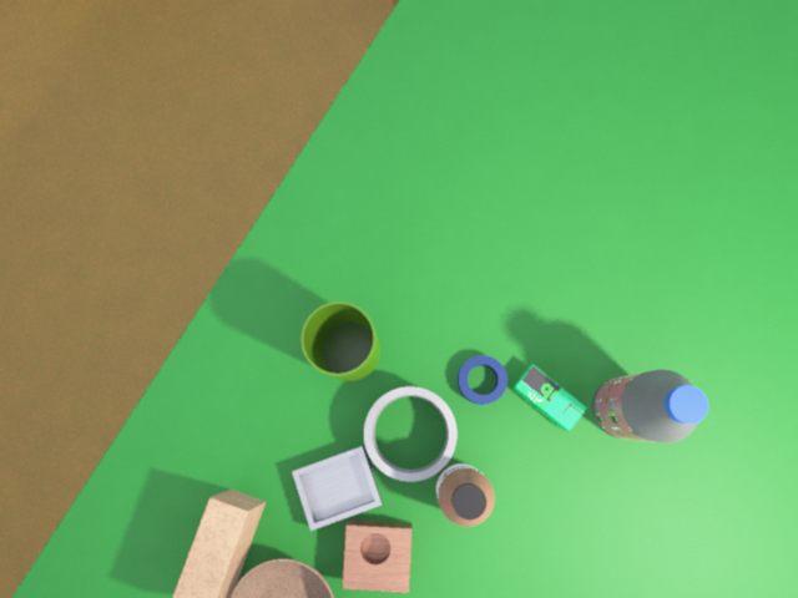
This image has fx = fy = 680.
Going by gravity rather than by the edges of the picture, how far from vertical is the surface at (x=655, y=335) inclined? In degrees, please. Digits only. 90
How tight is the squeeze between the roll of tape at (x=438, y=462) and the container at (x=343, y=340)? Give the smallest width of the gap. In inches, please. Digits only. 1.1
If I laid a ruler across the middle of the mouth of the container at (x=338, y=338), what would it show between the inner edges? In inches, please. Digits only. 2.5
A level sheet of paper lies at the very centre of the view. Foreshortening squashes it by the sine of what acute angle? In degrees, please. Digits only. 80
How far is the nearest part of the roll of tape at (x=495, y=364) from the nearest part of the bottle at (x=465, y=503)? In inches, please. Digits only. 2.5
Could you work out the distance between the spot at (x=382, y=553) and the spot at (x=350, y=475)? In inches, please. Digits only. 3.3
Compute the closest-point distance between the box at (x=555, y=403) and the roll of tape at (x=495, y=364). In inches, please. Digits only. 0.3
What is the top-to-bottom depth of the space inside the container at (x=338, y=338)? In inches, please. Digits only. 4.5
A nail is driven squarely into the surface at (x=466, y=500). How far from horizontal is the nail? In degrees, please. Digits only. 90
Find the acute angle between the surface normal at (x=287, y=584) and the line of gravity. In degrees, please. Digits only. 0
